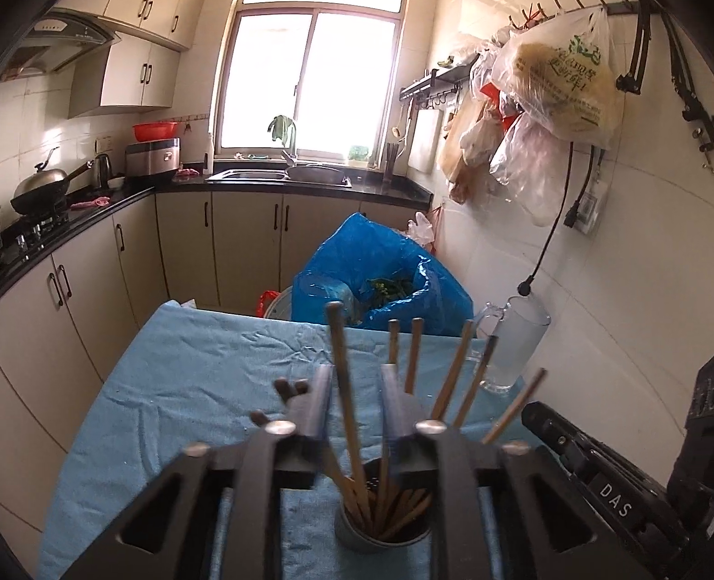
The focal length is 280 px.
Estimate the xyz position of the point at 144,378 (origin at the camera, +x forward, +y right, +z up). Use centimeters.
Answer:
(30.9, -31.0, -12.5)

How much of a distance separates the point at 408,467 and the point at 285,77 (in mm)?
2053

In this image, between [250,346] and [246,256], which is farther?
[246,256]

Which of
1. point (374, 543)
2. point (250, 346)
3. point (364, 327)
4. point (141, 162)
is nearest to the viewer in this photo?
point (374, 543)

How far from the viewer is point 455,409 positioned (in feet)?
1.228

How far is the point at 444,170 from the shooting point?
92.1cm

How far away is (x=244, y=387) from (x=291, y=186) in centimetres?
107.9

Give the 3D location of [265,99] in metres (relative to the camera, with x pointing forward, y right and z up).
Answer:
(1.497, -0.603, 1.278)

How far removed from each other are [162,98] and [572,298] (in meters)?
2.217

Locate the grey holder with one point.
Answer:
(382, 524)

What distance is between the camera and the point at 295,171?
1.360m

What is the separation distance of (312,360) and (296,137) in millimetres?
1475

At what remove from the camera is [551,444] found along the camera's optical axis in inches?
4.64

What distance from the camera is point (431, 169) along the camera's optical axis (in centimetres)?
131.0

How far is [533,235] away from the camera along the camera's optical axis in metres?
0.591

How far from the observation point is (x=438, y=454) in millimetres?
62

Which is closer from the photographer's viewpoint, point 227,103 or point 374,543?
point 374,543

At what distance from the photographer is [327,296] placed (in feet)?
2.245
